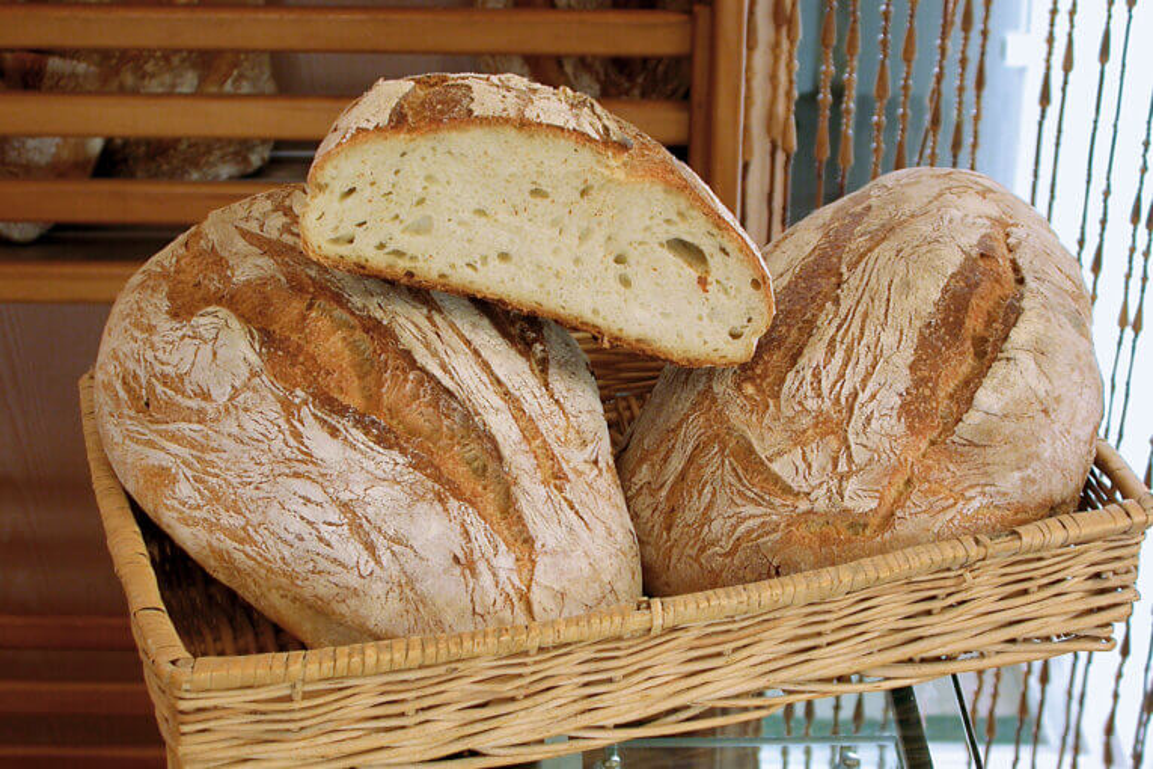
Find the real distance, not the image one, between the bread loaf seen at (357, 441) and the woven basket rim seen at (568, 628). 16.3cm
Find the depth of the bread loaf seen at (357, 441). 91.9cm
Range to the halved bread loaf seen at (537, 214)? 91.5cm
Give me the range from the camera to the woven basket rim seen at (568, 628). 84.0cm
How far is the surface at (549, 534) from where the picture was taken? 92.9cm
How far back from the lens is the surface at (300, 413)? 92.3cm
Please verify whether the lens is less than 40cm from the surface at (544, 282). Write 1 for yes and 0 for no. 0
